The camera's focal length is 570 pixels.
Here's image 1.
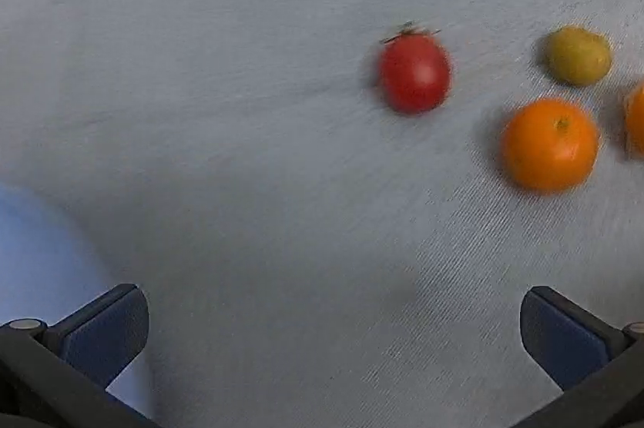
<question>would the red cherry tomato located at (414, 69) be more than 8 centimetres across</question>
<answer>no</answer>
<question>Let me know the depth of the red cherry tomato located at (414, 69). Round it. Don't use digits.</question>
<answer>twenty-two centimetres</answer>
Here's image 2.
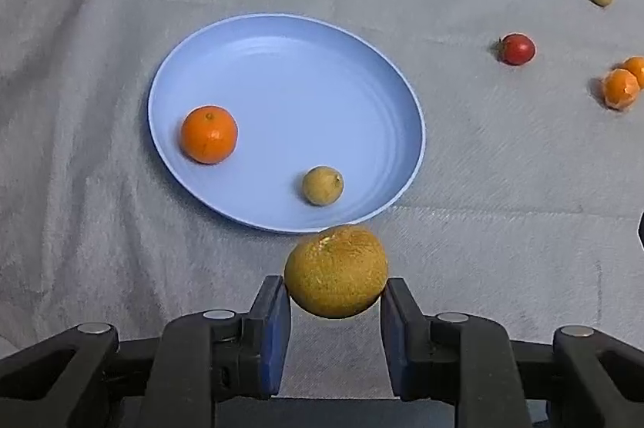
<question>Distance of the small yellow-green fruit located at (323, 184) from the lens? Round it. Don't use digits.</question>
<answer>thirty-seven centimetres</answer>
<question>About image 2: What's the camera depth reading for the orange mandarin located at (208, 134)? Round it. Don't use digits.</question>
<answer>thirty-seven centimetres</answer>
